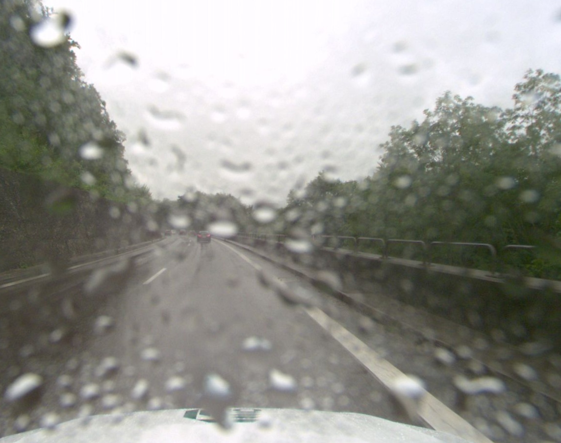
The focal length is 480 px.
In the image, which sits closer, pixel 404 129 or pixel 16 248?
pixel 16 248

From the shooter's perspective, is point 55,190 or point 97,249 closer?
point 55,190

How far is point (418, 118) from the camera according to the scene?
3115 centimetres

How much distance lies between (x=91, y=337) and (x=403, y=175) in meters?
24.0

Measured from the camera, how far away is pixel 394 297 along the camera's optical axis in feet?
30.7

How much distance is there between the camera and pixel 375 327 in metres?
7.48

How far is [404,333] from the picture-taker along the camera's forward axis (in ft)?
22.5

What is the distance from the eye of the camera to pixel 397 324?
721 centimetres

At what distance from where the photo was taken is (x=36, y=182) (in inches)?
850

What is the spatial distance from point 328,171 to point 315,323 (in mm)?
57323

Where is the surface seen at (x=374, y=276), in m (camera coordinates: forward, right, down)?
(10.56, 1.91, 1.17)

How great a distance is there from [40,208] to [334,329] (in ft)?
60.8

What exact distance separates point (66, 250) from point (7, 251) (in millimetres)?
6852

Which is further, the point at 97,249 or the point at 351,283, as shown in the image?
the point at 97,249

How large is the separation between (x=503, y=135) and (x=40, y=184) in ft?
81.7

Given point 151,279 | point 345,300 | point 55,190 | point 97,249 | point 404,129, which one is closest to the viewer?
point 345,300

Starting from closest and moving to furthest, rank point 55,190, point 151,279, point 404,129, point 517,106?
point 151,279
point 55,190
point 517,106
point 404,129

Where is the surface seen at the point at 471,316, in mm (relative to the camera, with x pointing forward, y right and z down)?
(6696, 2443, 1256)

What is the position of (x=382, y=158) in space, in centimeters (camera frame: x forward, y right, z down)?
(3461, 677, -435)

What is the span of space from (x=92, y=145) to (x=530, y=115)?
6571 cm

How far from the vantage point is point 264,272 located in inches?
665

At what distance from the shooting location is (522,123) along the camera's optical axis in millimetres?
25506

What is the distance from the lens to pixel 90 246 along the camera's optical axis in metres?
28.2
